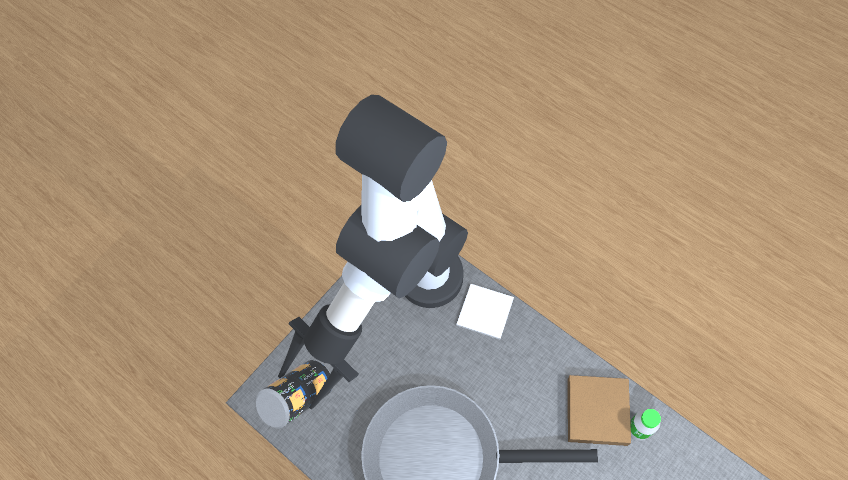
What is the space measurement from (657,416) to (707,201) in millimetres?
1394

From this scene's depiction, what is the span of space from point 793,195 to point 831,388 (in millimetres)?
641

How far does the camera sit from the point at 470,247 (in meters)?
2.454

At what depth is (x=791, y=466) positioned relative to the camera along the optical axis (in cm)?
213.2

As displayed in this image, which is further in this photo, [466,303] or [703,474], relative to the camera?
[466,303]

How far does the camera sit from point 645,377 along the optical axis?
225.4cm

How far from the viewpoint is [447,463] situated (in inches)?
52.90

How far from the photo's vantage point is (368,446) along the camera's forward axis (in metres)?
1.332

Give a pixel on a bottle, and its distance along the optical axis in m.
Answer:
(645,424), 1.272 m

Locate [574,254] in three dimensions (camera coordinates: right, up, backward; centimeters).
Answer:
(48.5, -4.7, -242.8)

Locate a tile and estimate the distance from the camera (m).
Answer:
(485, 311), 1.454 m

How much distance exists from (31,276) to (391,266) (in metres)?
1.941

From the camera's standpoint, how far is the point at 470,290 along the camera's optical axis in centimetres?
147.4

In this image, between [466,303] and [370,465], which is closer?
[370,465]

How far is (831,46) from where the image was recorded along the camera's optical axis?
2721 millimetres

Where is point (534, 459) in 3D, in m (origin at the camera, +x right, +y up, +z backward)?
(0.189, -0.376, -1.292)

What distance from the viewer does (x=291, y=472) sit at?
2184 mm

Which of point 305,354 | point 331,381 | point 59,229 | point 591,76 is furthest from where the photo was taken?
point 591,76

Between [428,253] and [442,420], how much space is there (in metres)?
0.463
